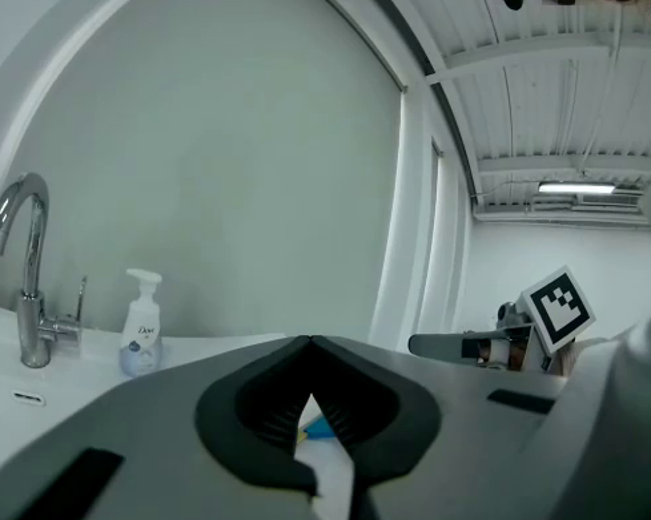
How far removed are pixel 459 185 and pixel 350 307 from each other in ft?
7.752

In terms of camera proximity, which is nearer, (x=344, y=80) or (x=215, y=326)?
(x=215, y=326)

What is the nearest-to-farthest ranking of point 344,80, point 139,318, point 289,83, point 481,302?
point 139,318 → point 289,83 → point 344,80 → point 481,302

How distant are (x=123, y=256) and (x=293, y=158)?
568 mm

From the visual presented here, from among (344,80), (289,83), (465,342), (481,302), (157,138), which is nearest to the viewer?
(465,342)

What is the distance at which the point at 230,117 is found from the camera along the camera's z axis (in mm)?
447

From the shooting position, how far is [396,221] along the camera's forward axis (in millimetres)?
1170

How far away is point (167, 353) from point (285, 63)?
3.101 feet

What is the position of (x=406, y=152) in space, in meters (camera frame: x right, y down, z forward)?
(0.549, -0.700, 1.182)

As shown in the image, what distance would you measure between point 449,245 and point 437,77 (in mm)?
1490

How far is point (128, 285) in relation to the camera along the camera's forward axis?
0.331 metres

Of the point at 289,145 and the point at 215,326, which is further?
the point at 289,145

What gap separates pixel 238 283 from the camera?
53.9 cm

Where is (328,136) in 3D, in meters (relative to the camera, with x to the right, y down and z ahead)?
(0.018, -0.501, 0.727)

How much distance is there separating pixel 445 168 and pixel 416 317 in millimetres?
1577

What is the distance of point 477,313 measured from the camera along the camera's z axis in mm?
2930

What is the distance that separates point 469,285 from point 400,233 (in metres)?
2.811

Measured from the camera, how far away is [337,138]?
769 millimetres

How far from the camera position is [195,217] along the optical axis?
429 millimetres

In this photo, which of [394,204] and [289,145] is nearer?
[289,145]

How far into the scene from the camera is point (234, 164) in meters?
0.483

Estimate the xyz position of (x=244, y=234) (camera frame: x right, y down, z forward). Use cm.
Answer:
(-22.9, -7.0, 53.5)

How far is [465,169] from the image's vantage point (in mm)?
2296
